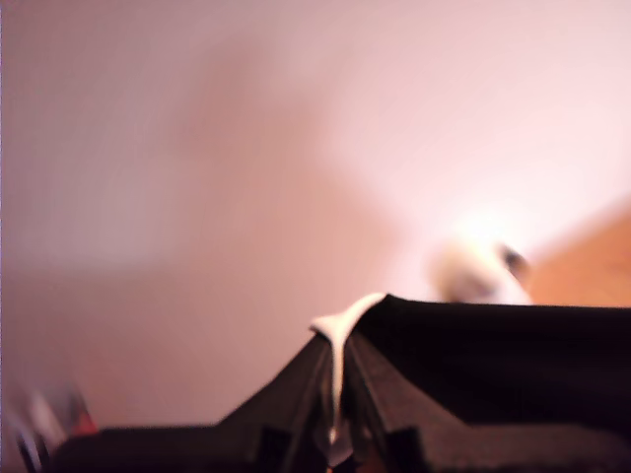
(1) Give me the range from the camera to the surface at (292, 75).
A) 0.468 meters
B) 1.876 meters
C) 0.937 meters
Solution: A
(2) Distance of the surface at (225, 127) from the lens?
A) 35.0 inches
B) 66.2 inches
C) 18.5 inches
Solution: C
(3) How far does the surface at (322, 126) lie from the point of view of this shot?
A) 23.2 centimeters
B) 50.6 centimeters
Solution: B
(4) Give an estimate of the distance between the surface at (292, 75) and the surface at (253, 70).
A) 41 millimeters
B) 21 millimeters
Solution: A
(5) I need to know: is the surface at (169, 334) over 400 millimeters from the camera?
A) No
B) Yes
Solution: B
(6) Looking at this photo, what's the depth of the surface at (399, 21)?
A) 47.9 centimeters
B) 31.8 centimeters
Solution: A
